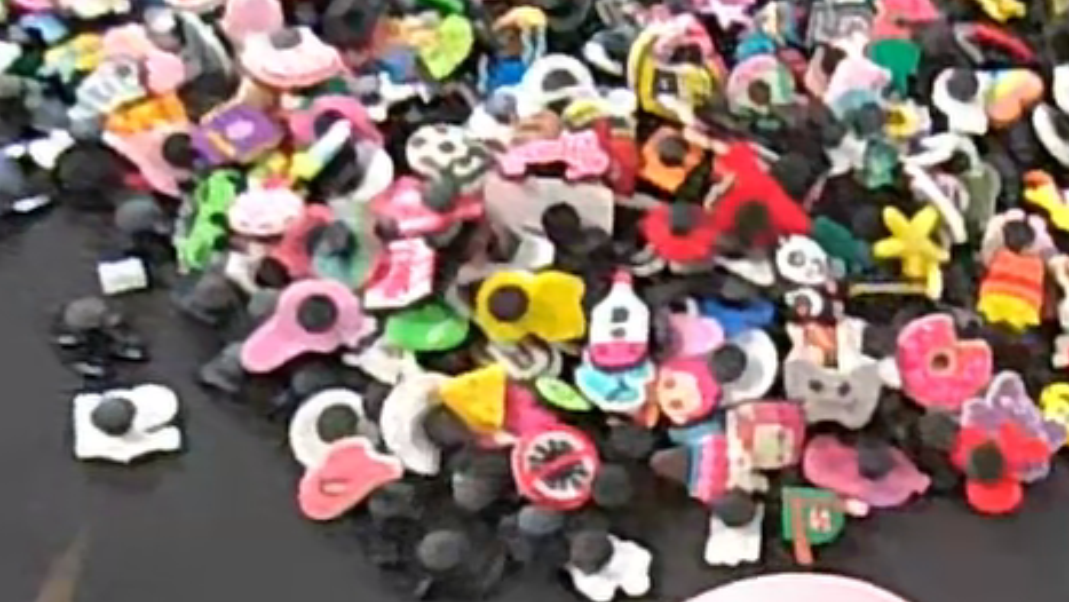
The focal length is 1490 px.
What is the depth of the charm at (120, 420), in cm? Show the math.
Edges: (70, 426), (182, 426)
Physical size ≈ 3.1 cm
Size in pixels = 182 - 70 = 112 px
Depth = focal length * physical size / size in pixels = 1490 * 3.1 / 112 = 41.2 cm
